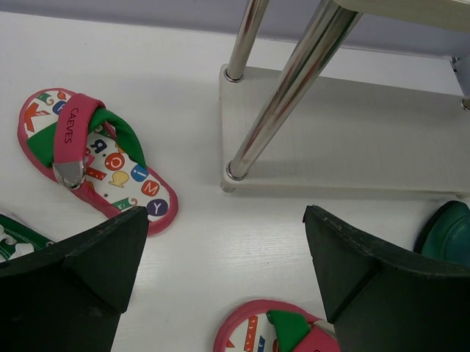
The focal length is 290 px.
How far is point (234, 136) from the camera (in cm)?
40.6
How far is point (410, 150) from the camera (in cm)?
47.8
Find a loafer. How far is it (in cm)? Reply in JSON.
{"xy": [443, 240], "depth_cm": 45.9}
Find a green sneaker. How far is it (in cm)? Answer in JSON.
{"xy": [20, 241], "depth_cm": 30.7}
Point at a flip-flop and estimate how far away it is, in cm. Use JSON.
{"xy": [82, 146], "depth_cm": 33.6}
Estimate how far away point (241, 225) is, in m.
0.432
